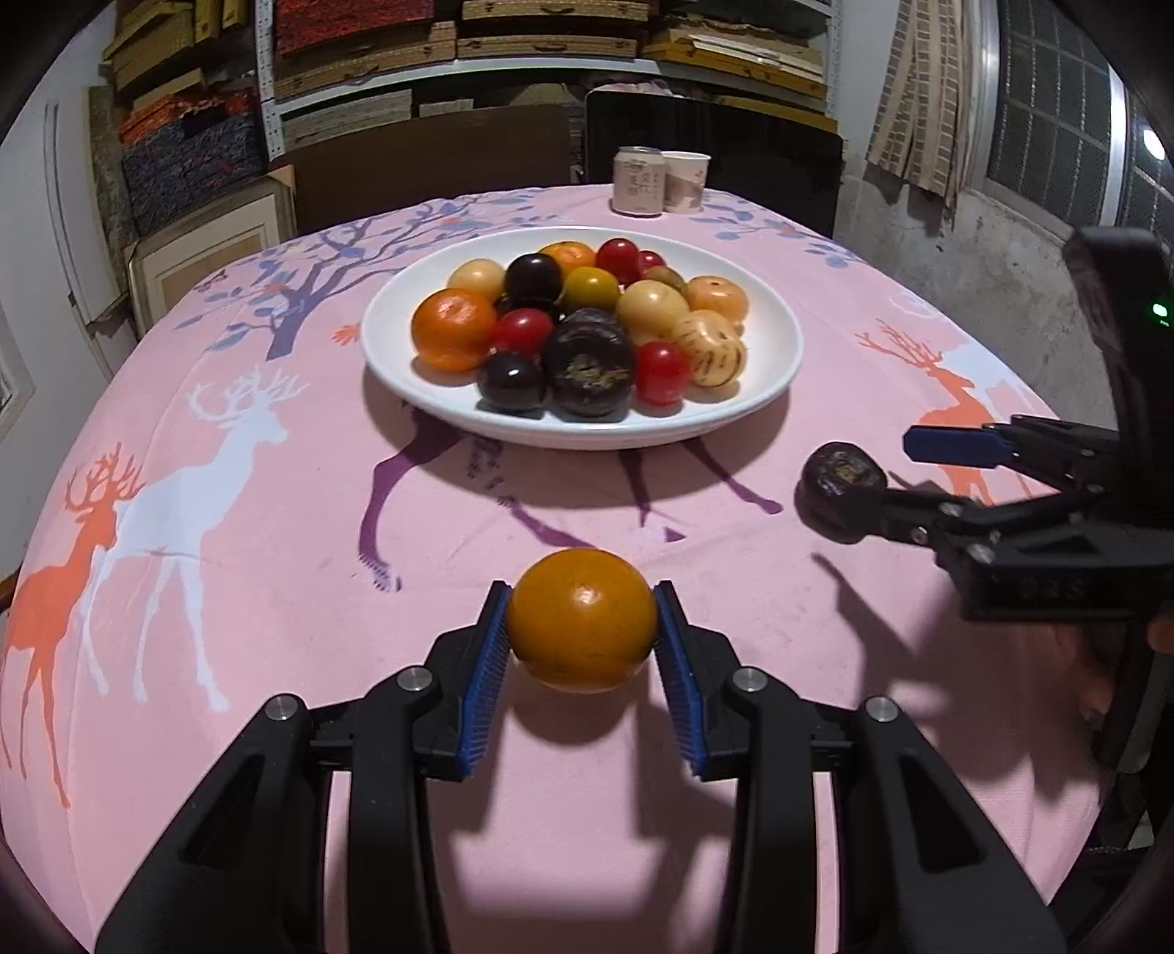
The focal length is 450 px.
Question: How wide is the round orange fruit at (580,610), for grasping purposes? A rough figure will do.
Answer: 4 cm

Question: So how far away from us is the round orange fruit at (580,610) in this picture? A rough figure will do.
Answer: 10 cm

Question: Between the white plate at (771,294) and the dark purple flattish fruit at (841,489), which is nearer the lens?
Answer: the dark purple flattish fruit

